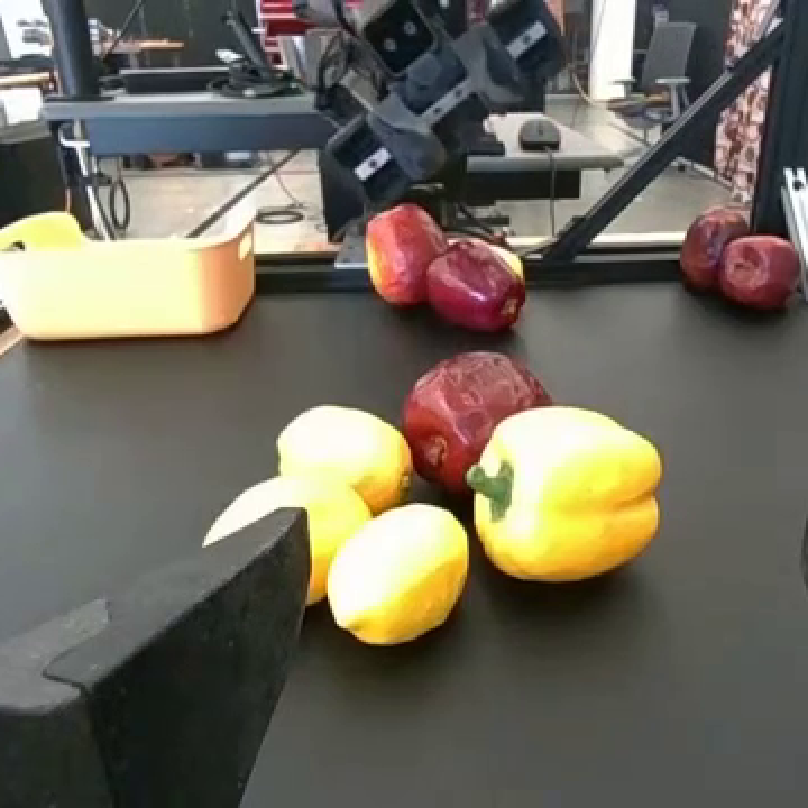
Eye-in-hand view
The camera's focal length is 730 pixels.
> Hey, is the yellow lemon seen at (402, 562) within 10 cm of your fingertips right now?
no
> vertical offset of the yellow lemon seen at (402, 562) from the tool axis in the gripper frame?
down 9.9 cm
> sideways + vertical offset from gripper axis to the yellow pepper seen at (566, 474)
right 1.9 cm / down 7.2 cm
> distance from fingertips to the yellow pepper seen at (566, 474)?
~19.4 cm
